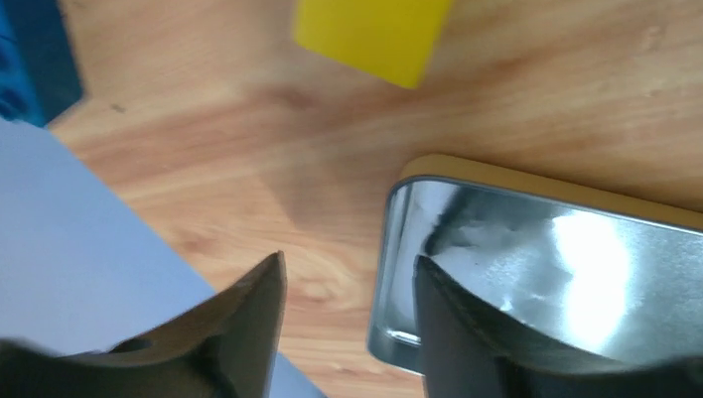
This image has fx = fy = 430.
The block at x=376, y=15 lies at roughly 3 inches from the camera.
From the lens, the flat tin lid at x=570, y=268 is about 5 inches away.
Checking the spot at pixel x=201, y=385 against the spot at pixel x=280, y=73, the one with less depth is the spot at pixel x=201, y=385.
The spot at pixel x=481, y=152 has a depth from the camera of 4 inches.
Looking at the spot at pixel x=423, y=213 and the spot at pixel x=81, y=142, the camera sits closer to the spot at pixel x=423, y=213.
Between the spot at pixel x=323, y=231 and the spot at pixel x=361, y=313, the more distant from the lens is the spot at pixel x=361, y=313.
